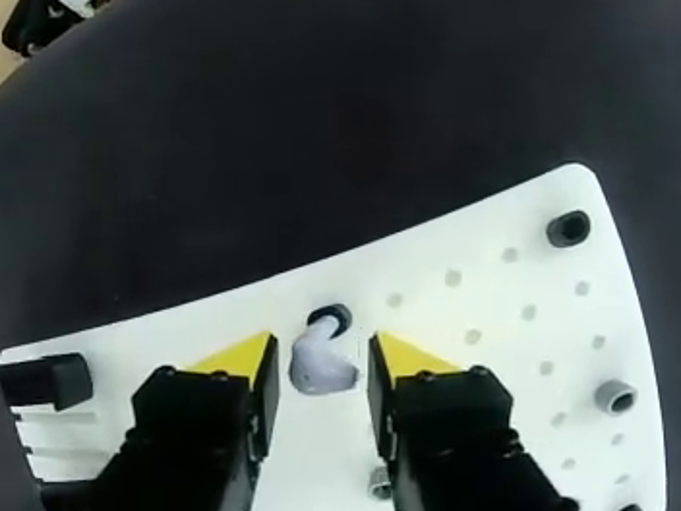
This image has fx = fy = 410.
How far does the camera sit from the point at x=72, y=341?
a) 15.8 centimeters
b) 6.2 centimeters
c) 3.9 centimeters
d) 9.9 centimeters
a

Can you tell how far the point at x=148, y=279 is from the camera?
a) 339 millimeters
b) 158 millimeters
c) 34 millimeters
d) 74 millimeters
b

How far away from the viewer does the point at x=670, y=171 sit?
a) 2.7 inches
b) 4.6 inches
b

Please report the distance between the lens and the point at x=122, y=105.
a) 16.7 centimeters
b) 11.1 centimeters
a

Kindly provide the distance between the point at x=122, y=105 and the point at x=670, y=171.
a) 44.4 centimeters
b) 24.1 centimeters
b

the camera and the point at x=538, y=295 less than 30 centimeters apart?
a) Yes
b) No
a

